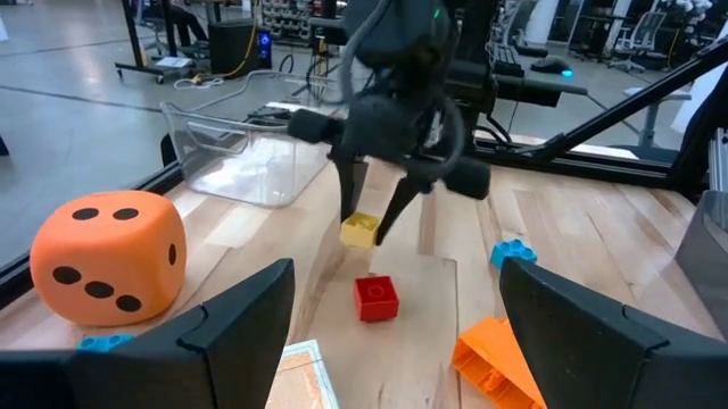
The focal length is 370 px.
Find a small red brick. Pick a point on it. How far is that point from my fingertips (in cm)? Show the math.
Where the fingertips would meet: at (401, 272), depth ≈ 11.0 cm
Small red brick: at (375, 298), depth ≈ 30.3 cm
Forward = object depth - fingertip depth = 30.3 - 11.0 = 19.3 cm
Right of the fingertips ≈ -0.3 cm
Down from the fingertips ≈ 5.5 cm
Distance = √(forward² + right² + down²) = √(19.3² + (-0.3)² + 5.5²) = 20.1 cm
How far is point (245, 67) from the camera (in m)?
3.950
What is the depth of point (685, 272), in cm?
39.7
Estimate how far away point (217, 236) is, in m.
0.391
